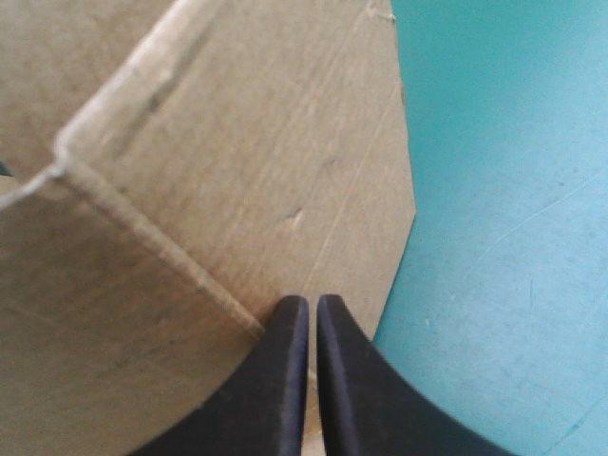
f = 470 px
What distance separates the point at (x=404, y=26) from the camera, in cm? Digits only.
29.5
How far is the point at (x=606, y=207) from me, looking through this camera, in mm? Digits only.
218
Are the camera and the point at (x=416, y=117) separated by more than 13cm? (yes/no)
Yes
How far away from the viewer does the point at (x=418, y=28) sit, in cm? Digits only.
29.1
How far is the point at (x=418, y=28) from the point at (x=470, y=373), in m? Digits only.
0.202
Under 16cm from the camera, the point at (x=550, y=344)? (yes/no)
No
